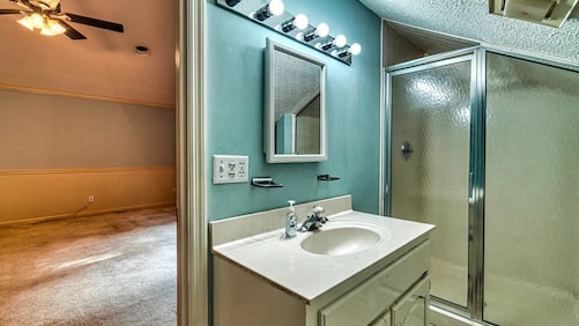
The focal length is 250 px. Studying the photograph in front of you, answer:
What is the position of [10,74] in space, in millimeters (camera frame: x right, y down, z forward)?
(-3749, -1218, 3992)

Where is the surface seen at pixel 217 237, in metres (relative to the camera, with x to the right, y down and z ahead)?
(-0.27, 0.29, 1.06)

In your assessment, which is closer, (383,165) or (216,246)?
(216,246)

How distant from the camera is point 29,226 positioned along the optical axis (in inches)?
167

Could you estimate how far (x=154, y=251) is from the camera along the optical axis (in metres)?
3.12

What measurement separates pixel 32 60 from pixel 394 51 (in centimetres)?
466

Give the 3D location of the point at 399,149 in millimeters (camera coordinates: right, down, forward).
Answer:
(880, -106, 1905)

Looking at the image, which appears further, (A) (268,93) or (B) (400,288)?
(A) (268,93)

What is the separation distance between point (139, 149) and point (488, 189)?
5.68 metres

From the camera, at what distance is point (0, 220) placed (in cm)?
424

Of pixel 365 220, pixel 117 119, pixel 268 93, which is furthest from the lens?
pixel 117 119

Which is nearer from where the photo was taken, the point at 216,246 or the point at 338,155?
the point at 216,246

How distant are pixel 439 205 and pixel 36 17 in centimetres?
376

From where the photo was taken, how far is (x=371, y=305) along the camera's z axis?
2.86 ft

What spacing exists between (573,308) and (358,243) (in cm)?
120

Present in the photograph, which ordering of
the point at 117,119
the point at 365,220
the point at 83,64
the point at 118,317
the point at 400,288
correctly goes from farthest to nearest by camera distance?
the point at 117,119 > the point at 83,64 > the point at 118,317 > the point at 365,220 > the point at 400,288

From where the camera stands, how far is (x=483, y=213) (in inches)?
57.6

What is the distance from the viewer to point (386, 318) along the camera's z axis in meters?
0.95

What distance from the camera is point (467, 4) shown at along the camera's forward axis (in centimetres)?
102

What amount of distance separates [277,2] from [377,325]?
136 cm

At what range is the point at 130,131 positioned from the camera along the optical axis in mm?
5222

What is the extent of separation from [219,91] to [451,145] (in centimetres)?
151

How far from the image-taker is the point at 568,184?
1.17 m
